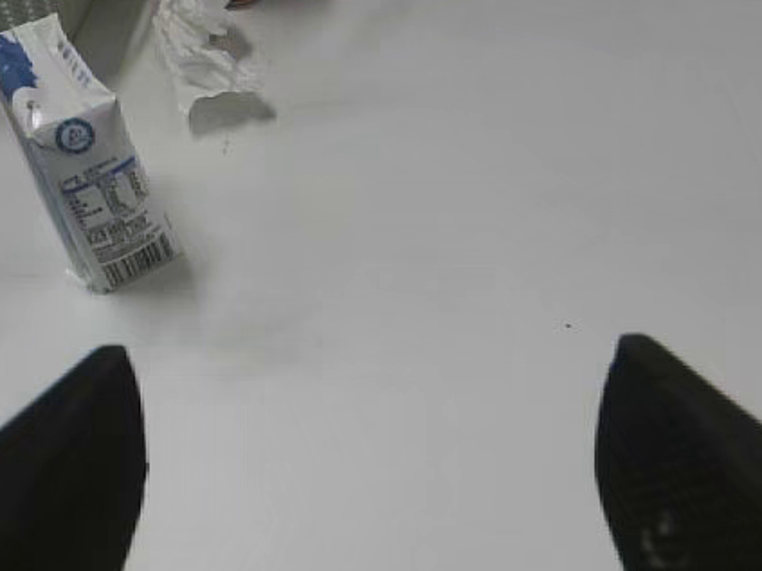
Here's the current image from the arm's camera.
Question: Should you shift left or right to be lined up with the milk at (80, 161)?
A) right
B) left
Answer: B

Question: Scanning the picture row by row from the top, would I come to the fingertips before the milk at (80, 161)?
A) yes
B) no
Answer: B

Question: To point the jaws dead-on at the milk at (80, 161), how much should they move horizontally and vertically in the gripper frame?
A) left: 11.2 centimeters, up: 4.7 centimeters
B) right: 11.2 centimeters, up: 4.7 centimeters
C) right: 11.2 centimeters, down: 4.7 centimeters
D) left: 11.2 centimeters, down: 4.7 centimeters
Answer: D

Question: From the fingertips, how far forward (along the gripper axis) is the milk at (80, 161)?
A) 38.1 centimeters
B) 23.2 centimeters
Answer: B

